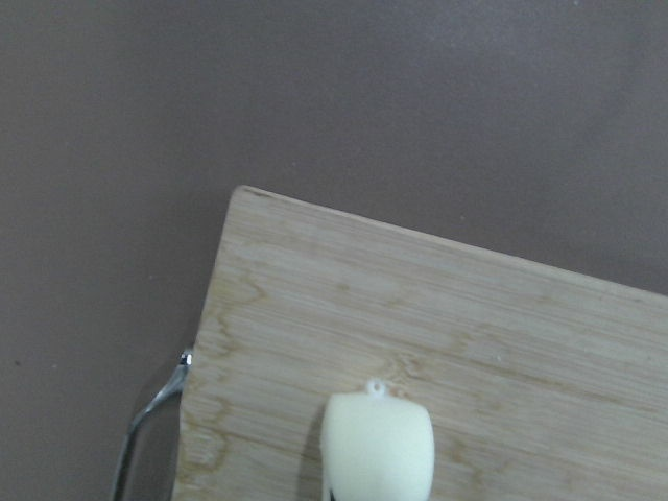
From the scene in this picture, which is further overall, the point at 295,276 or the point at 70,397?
the point at 70,397

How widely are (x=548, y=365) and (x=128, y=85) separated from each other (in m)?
0.186

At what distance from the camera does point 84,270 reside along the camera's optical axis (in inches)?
7.49

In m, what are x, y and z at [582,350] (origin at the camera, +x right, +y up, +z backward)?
(0.085, -0.035, -0.166)

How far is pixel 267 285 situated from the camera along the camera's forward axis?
0.539 ft

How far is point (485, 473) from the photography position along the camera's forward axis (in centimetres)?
16.6

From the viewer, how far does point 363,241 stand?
0.536 feet

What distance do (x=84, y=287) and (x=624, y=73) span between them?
0.223 m

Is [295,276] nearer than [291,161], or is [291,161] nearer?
[295,276]

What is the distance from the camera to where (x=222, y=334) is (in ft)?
0.543

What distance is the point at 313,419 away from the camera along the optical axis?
0.166 m

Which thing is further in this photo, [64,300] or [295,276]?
[64,300]

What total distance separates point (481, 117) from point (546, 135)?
0.083 feet

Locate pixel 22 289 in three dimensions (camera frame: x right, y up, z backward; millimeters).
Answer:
(-124, -16, -191)

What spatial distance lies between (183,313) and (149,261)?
2.4 centimetres

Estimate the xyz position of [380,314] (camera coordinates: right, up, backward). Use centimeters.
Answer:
(1.5, -2.2, -16.4)

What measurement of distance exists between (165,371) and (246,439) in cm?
4.6

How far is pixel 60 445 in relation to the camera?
19.2 cm

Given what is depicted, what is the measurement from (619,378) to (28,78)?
0.807 ft

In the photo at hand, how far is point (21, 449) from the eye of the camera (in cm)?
19.3

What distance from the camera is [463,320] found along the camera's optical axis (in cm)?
16.4
